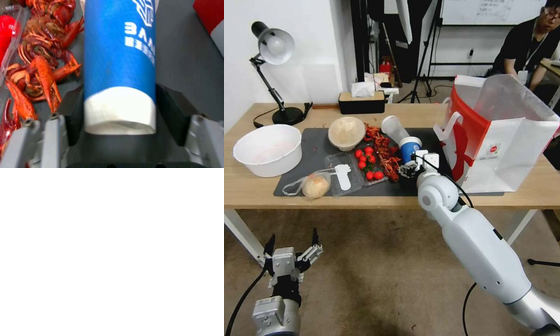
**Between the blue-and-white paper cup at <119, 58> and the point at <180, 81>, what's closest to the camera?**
blue-and-white paper cup at <119, 58>

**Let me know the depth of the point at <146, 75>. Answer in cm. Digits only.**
9.0

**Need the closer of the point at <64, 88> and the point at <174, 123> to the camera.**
point at <174, 123>

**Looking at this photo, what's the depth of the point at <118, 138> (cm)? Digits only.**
11.1

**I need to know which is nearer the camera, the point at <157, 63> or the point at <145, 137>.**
point at <145, 137>

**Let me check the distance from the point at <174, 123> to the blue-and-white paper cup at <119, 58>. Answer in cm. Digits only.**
5.9

